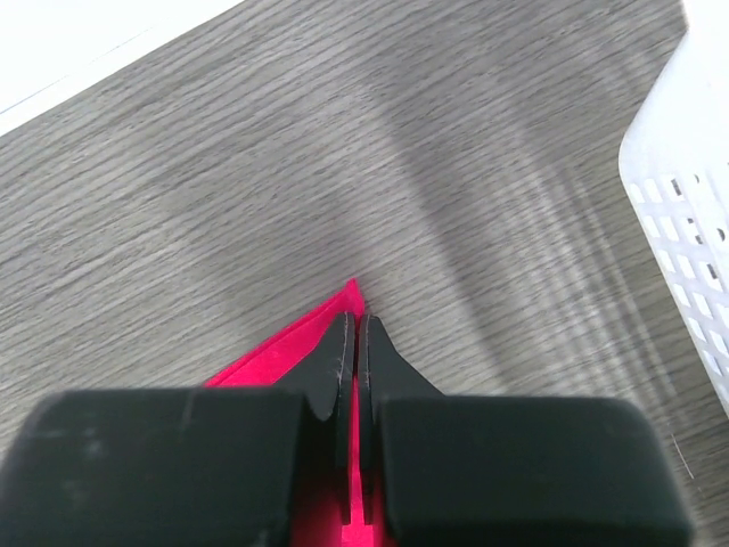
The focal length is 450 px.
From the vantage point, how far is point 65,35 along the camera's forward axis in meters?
0.154

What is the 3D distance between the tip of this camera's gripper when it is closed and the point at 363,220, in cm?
3.6

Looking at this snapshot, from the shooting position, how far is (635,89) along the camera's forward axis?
143mm

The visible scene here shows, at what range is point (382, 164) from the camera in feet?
0.495

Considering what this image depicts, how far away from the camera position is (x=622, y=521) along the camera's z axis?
29 millimetres

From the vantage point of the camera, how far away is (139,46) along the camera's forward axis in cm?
15.6

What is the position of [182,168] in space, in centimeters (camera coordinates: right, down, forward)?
(-6.4, -3.7, 15.6)

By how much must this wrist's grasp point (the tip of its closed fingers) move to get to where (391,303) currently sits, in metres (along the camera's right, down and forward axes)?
(0.011, -0.007, 0.003)

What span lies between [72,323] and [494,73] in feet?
0.567

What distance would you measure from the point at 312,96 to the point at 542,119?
77mm

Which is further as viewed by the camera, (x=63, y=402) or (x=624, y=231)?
(x=624, y=231)

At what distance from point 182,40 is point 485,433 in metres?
0.169

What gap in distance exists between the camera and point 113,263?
0.159m

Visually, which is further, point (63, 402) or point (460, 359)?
point (460, 359)

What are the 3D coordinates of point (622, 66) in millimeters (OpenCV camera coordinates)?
(83, -67, 144)

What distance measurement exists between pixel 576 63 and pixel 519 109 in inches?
0.93

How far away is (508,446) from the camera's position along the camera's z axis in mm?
32

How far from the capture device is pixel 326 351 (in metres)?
0.108

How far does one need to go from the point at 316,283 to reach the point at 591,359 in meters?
0.096

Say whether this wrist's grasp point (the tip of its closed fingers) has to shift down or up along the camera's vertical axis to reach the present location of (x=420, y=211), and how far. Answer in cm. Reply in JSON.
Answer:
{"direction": "up", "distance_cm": 3.9}

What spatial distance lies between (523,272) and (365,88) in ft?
0.268

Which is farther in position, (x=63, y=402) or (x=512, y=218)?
(x=512, y=218)

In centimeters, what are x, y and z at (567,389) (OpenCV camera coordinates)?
(6.8, 3.9, 15.0)

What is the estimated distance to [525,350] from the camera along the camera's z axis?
150 mm

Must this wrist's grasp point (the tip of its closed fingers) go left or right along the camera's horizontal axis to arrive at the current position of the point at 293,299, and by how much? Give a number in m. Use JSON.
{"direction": "left", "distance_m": 0.023}
